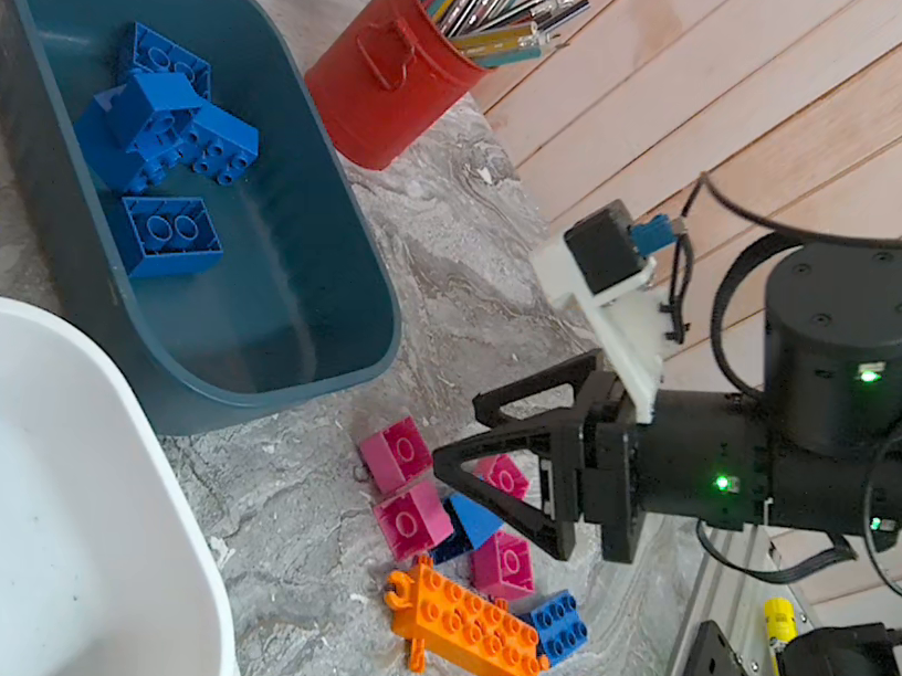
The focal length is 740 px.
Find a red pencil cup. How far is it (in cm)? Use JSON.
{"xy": [390, 75], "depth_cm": 50.9}
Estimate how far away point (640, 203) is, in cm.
77.8
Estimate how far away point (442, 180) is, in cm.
65.0
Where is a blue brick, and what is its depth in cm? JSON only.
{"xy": [161, 226], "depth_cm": 37.4}
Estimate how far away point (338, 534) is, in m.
0.40
